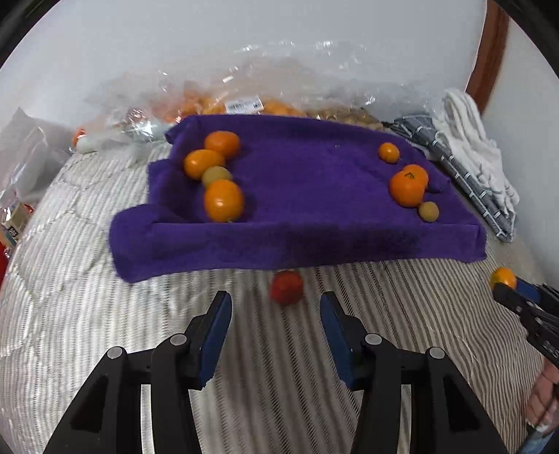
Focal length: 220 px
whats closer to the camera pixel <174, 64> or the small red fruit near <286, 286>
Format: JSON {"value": "small red fruit near <286, 286>"}
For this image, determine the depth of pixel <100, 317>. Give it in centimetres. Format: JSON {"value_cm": 11.2}
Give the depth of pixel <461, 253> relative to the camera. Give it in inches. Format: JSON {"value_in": 7.4}
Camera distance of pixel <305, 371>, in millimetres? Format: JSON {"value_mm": 114}
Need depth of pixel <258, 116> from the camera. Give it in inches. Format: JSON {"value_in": 10.7}
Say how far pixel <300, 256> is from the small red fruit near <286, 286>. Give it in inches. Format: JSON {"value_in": 1.1}
